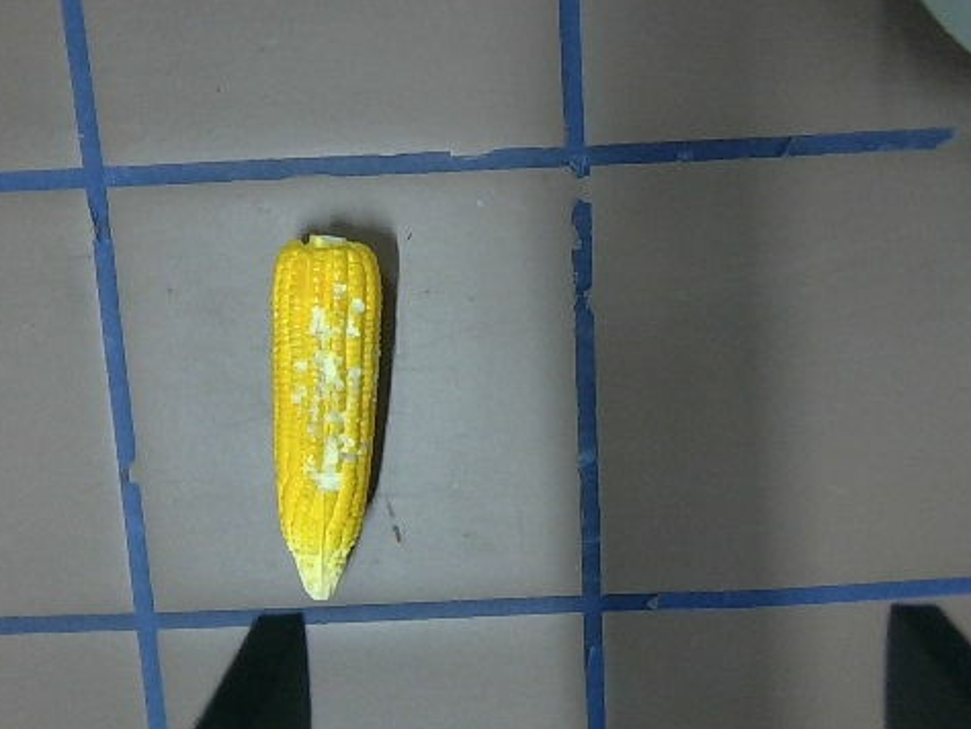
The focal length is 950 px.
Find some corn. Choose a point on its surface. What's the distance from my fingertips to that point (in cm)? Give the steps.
Where the fingertips would meet: at (589, 633), depth ≈ 16.0 cm
Corn: at (326, 277), depth ≈ 43.7 cm
Forward = object depth − fingertip depth = 43.7 − 16.0 = 27.7 cm
Right of the fingertips ≈ -9.9 cm
Down from the fingertips ≈ -6.4 cm
Distance = √(forward² + right² + down²) = √(27.7² + (-9.9)² + (-6.4)²) = 30.1 cm
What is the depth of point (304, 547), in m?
0.47
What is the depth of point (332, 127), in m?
0.47
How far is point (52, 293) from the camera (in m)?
0.48
